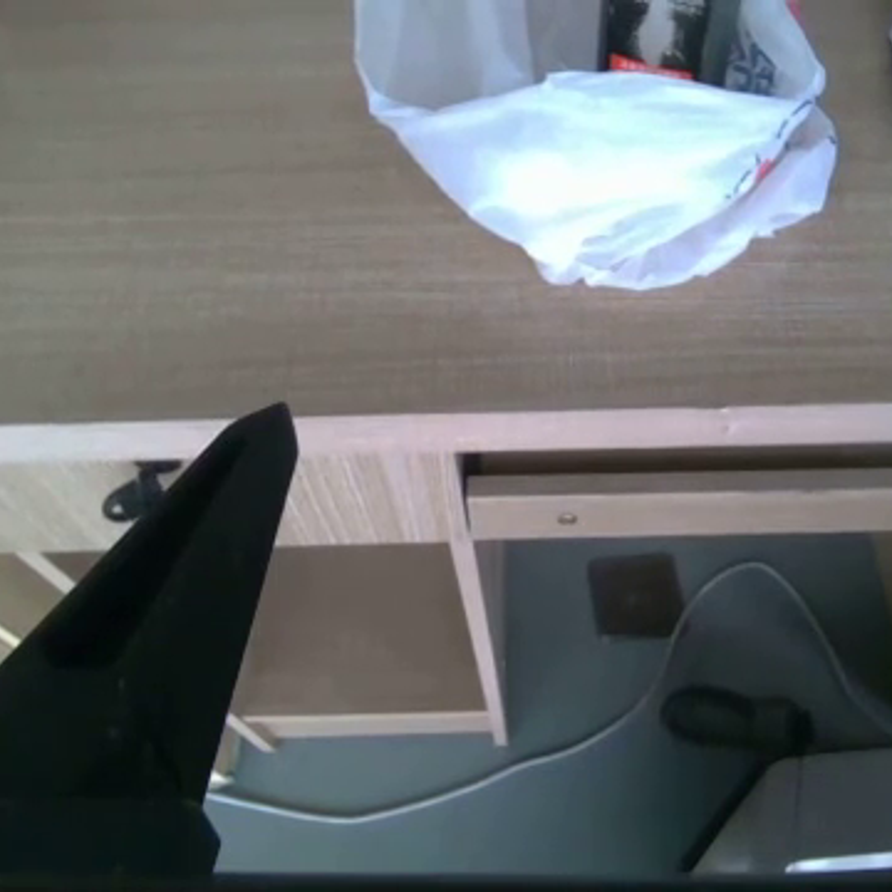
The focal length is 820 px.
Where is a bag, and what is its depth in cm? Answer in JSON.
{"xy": [630, 172], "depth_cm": 33.5}
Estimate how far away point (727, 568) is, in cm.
102.5
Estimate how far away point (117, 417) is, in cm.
33.5
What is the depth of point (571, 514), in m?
0.445
